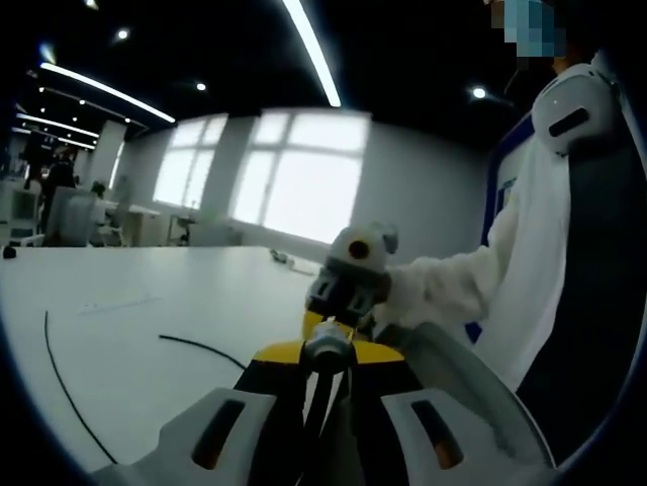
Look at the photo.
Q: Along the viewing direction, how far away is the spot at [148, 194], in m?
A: About 3.035 m.
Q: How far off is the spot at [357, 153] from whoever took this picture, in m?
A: About 2.389 m.
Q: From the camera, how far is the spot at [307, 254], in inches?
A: About 99.4 in.
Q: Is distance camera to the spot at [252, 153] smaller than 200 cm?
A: No.
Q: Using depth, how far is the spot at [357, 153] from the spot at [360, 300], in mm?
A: About 2454 mm.
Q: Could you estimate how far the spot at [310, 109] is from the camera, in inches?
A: About 97.3 in.
